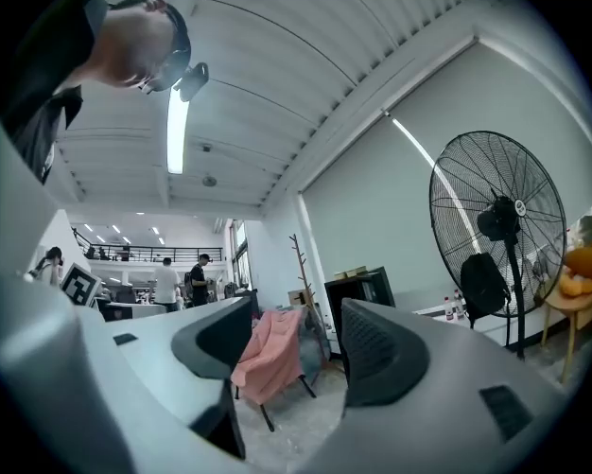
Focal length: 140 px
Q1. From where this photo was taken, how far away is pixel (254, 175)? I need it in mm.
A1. 2233 mm

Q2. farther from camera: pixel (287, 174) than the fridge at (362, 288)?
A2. yes

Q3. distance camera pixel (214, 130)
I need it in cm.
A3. 131.0 cm

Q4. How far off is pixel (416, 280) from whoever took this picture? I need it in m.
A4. 1.089 m

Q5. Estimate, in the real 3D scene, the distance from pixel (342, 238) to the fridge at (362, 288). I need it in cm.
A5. 103.1 cm

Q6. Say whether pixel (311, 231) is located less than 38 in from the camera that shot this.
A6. no

